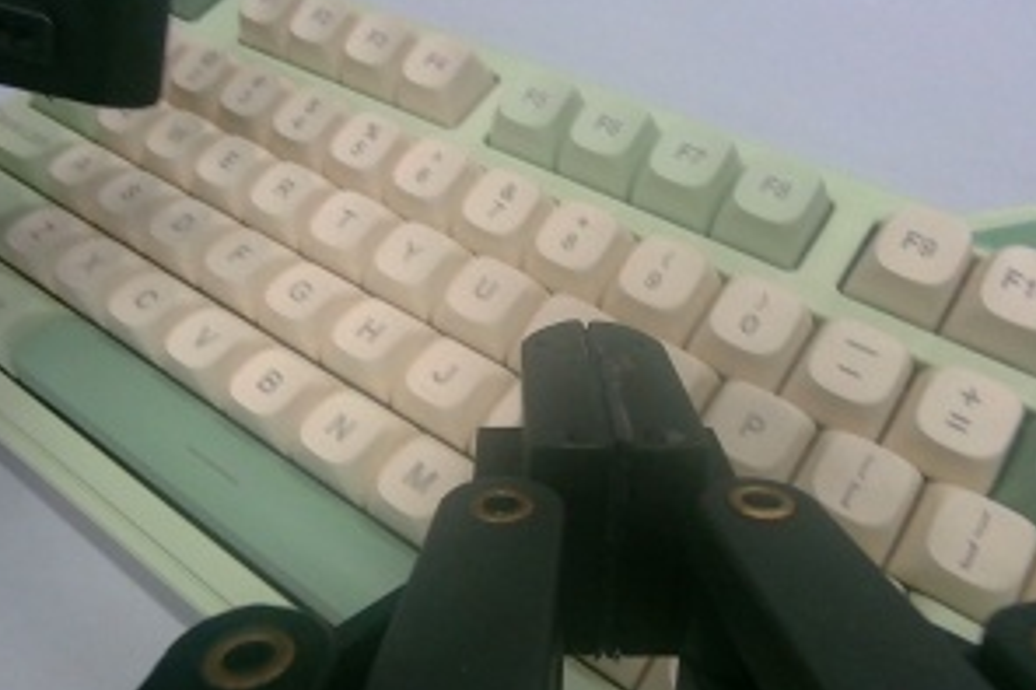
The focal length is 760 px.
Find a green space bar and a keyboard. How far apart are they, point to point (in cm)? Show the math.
Green space bar: pixel (302, 537), depth ≈ 13.0 cm
Keyboard: pixel (218, 285), depth ≈ 16.0 cm
Difference across the image ≈ 5.4 cm
Depth difference = 16.0 − 13.0 = 3.0 cm
Straight-line distance = √(difference across the image² + depth difference²) = √(5.4² + 3.0²) = 6.2 cm
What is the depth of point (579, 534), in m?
0.070
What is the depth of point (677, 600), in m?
0.073
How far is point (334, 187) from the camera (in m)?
0.170
